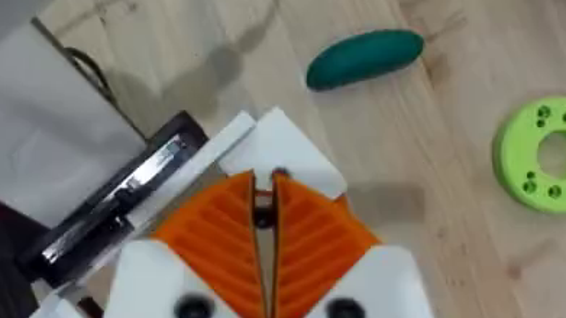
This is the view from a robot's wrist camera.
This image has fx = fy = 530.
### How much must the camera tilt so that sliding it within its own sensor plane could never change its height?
roughly 4 degrees

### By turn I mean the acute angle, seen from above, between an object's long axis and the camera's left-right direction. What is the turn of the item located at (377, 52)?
roughly 16 degrees

